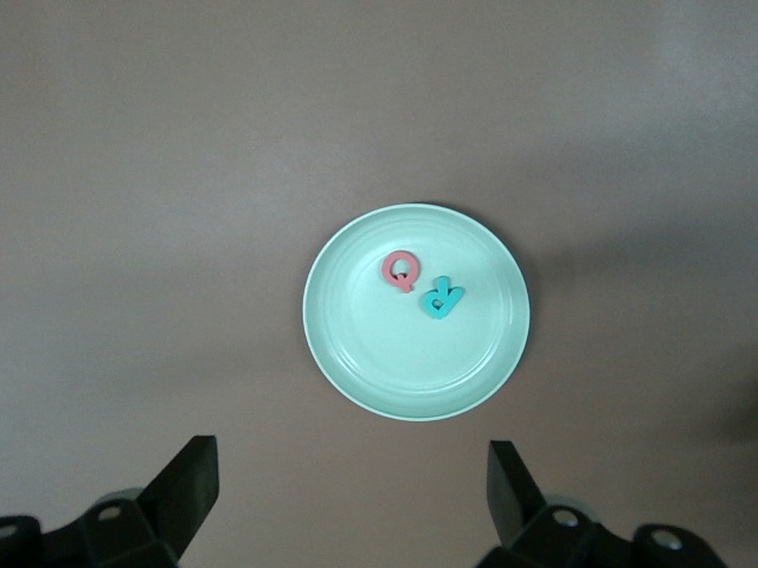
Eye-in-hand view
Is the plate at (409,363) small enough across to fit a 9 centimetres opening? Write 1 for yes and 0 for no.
0
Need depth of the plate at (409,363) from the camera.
Roughly 43.6 centimetres from the viewpoint.
